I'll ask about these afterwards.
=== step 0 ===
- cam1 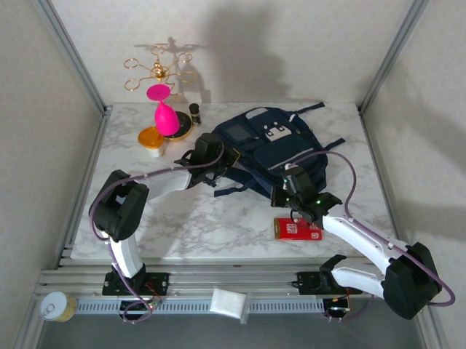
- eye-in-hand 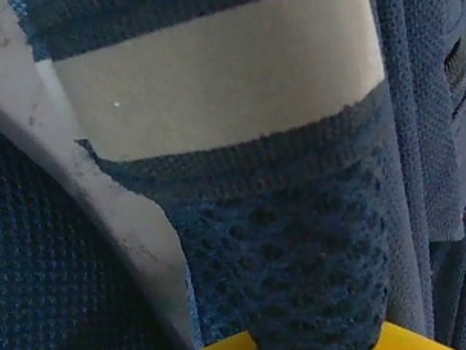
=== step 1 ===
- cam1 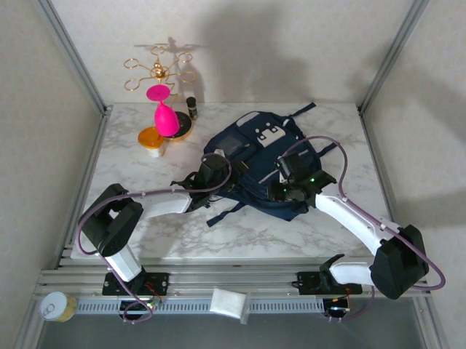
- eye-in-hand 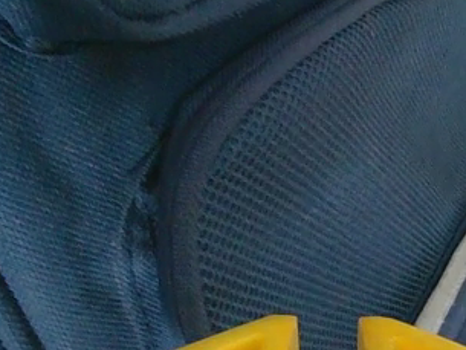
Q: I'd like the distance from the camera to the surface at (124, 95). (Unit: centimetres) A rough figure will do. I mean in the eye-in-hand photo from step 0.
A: 6
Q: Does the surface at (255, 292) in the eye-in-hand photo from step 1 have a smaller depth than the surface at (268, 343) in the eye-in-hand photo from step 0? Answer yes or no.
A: No.
